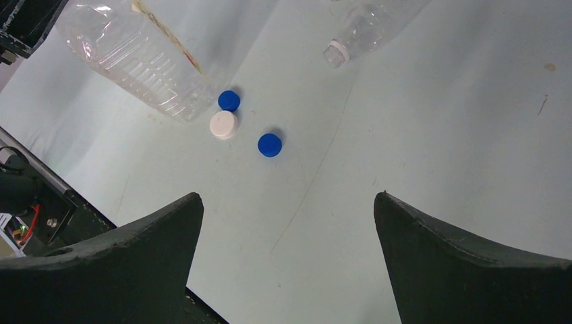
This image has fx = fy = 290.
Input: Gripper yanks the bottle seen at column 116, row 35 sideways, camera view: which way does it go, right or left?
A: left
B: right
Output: B
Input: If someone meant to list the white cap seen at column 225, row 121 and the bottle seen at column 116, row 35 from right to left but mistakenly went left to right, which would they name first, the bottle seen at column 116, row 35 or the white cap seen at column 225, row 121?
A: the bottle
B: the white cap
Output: A
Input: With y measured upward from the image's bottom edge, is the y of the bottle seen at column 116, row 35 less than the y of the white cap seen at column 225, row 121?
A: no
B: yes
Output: A
